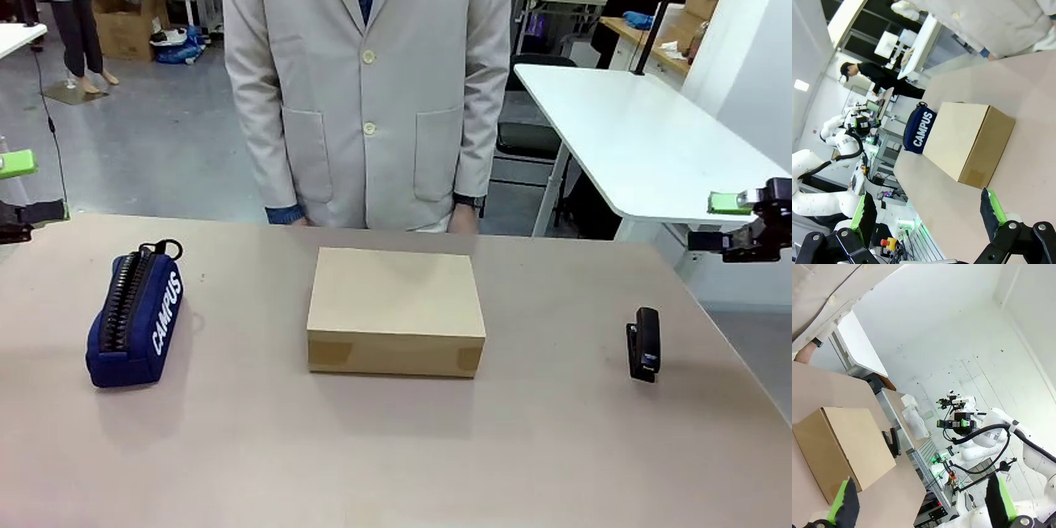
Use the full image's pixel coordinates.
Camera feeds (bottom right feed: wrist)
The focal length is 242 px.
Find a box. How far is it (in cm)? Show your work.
Pixel: (843, 453)
Opposite edges: (823, 407), (864, 489)
Apparent size = √((864 − 823)² + (489 − 407)²) = 92 px
Actual size ≈ 18.0 cm
Distance from the camera = focal length × actual size ÷ apparent size = 242 × 18.0 ÷ 92 = 47.3 cm
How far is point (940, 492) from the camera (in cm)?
185.1
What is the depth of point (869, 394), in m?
1.07
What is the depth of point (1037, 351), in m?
2.84
